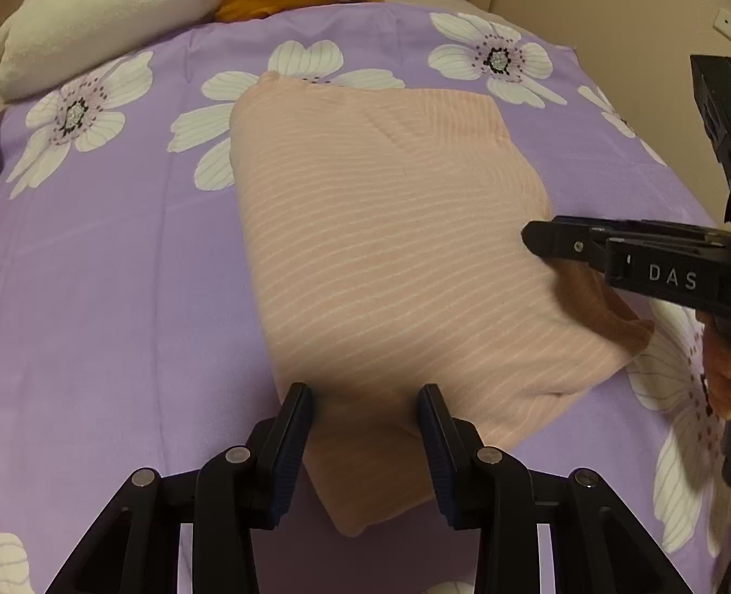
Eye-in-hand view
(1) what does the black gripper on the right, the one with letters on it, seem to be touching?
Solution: the edge of the striped pink fabric
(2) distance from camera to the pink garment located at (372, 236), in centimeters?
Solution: 14.2
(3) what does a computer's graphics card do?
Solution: it handles the work of drawing images and video for the screen.
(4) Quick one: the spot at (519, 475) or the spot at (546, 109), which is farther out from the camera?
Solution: spot at (546, 109)
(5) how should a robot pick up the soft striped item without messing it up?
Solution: pinch an edge gently and lift slowly
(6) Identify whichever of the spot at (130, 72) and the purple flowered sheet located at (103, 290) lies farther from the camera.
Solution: spot at (130, 72)
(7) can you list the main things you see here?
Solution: striped pink garment, purple floral sheet, black grippers, a pale cushion-like thing
